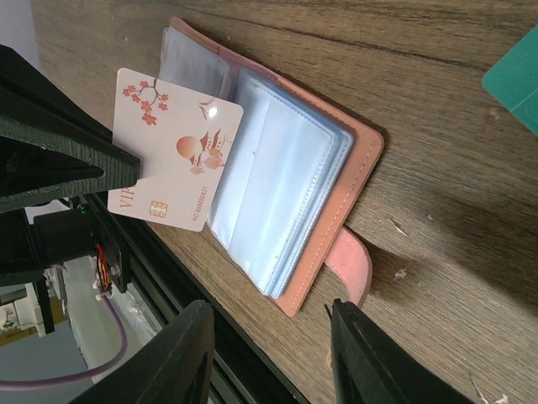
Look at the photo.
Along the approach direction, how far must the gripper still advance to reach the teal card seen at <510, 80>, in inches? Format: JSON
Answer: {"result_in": 0.9}
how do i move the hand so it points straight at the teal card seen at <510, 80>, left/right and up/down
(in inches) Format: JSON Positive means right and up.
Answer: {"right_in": 2.5, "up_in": 2.5}
